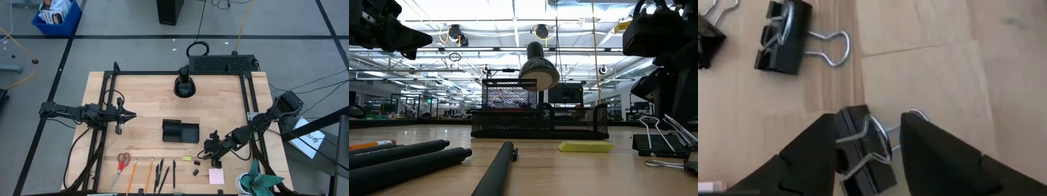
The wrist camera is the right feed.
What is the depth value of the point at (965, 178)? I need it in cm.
6.6
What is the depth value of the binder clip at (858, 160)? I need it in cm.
12.7
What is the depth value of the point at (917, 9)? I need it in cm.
13.6
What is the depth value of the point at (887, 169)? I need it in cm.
12.9
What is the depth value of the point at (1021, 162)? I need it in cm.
12.5
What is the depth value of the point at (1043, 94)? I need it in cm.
12.6
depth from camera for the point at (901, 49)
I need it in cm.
13.6
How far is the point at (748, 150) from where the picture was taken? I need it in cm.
14.4
